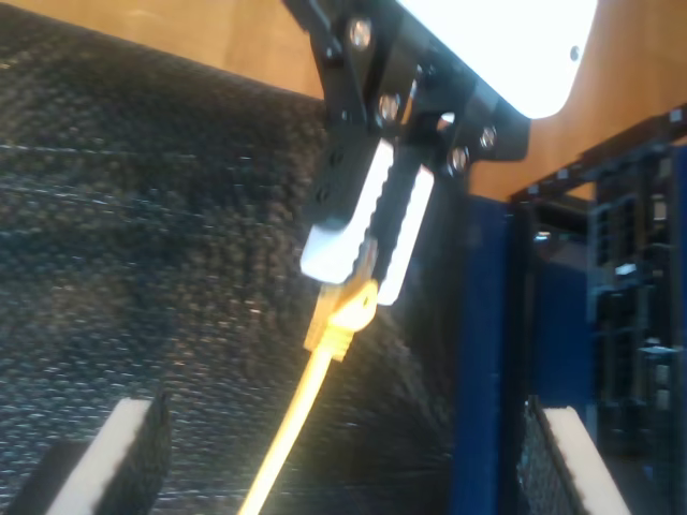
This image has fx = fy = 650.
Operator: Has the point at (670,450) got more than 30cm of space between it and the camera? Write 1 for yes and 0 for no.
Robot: 1
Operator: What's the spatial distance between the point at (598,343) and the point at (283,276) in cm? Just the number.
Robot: 26.2
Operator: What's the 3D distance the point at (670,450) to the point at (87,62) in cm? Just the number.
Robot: 51.5
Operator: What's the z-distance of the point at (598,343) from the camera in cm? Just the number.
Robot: 53.2
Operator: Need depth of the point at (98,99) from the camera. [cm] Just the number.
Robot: 50.5
